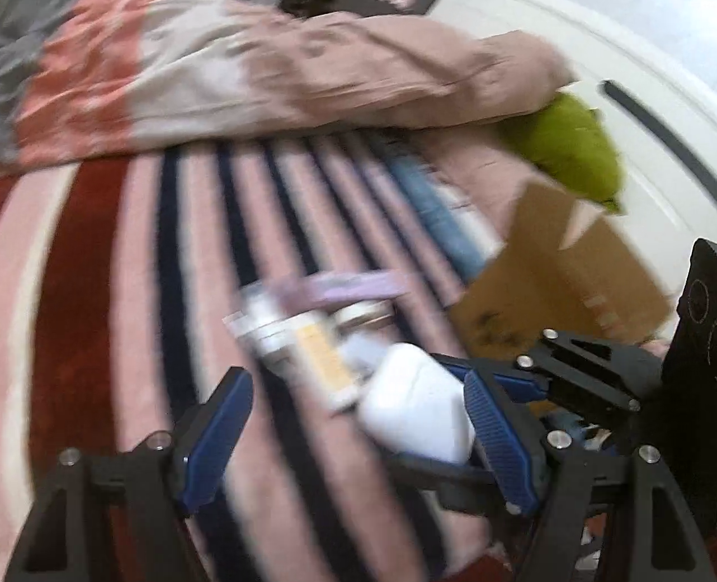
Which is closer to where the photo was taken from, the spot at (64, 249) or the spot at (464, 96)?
The spot at (64, 249).

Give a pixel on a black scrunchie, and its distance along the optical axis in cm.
There isn't a black scrunchie in this view.

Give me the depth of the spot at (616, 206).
62.6 centimetres.

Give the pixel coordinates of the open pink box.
I can't tell, because I don't see any open pink box.

